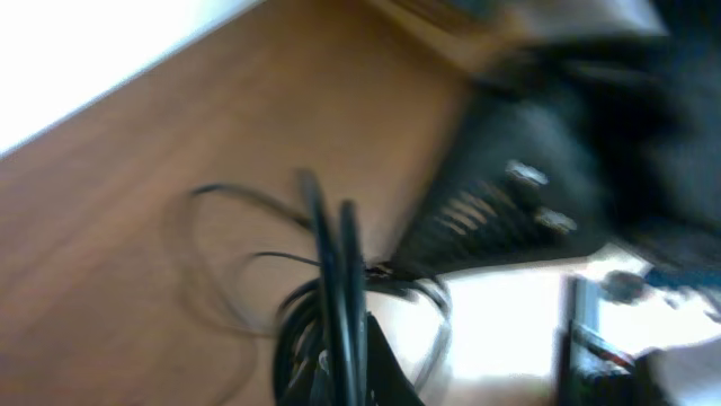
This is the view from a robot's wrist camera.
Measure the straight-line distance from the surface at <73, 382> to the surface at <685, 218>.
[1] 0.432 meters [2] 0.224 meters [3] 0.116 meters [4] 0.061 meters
[1]
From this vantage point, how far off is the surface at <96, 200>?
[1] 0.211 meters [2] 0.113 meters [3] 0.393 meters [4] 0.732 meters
[3]
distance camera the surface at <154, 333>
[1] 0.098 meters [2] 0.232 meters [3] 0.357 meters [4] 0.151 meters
[3]
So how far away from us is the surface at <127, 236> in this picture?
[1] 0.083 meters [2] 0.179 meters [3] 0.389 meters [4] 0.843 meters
[3]
